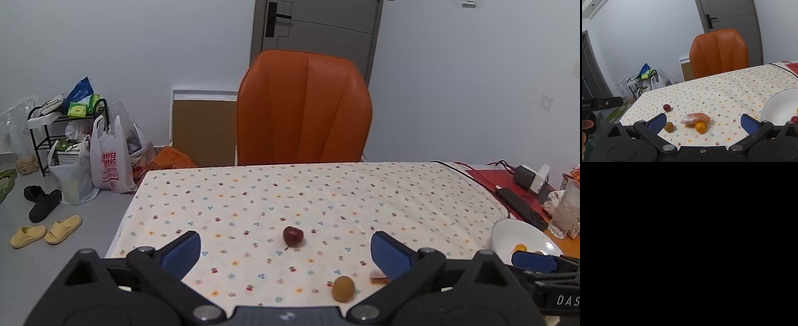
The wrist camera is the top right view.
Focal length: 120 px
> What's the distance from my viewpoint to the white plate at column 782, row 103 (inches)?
Approximately 8.9 inches
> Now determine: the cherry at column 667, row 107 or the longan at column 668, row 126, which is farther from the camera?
The cherry
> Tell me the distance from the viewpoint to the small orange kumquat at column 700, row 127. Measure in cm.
Approximately 25.1 centimeters
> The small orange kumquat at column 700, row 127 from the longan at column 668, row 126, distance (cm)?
Approximately 8.8 centimeters
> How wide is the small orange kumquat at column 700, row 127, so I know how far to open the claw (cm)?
Approximately 2.7 centimeters
